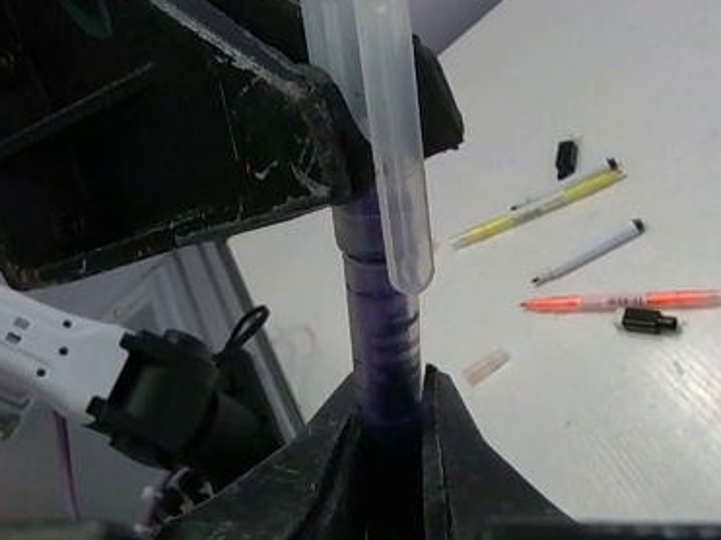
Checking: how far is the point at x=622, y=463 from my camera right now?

About 445 mm

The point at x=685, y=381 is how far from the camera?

About 449 mm

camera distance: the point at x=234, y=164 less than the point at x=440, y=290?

Yep

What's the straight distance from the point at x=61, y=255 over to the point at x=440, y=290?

About 479 mm

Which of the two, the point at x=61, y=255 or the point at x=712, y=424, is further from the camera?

The point at x=712, y=424

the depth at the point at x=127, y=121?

About 120 mm

